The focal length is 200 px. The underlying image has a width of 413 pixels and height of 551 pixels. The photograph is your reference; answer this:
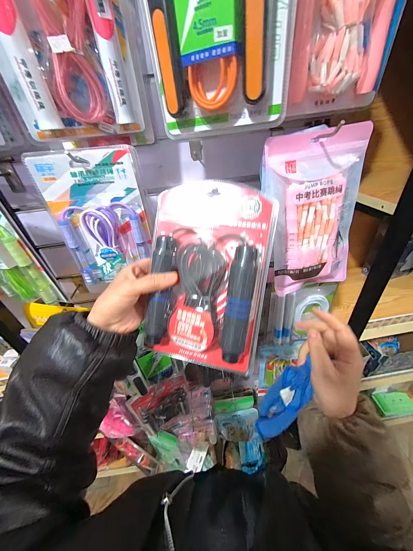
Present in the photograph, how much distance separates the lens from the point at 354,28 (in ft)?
0.862

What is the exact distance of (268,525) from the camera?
0.690 feet

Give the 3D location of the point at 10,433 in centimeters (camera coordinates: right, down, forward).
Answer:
(-20.0, 16.1, 20.8)

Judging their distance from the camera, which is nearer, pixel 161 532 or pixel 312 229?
pixel 161 532

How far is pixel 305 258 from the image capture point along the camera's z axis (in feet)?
1.163

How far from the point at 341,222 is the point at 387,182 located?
0.316 metres

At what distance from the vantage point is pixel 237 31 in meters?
0.210

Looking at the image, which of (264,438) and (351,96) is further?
(264,438)

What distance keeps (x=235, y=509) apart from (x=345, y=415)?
172mm

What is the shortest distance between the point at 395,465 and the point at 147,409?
0.538m

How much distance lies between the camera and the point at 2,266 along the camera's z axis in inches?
13.18

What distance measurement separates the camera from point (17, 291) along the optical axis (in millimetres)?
381

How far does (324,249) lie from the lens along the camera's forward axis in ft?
1.170

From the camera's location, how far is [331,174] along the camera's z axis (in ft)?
1.008

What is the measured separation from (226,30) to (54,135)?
0.257 meters

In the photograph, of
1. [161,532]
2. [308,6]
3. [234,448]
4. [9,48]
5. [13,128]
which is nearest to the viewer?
[161,532]

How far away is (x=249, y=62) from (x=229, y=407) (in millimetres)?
873

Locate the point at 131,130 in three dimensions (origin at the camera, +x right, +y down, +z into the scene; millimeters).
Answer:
(-122, -236, 331)

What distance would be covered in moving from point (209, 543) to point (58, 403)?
20.1 cm

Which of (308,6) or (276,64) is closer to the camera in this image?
(276,64)

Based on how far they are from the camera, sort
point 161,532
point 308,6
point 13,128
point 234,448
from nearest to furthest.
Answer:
1. point 161,532
2. point 308,6
3. point 13,128
4. point 234,448

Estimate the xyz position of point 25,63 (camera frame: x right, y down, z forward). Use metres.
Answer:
(-0.206, -0.241, 0.232)

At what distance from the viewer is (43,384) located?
0.216 meters
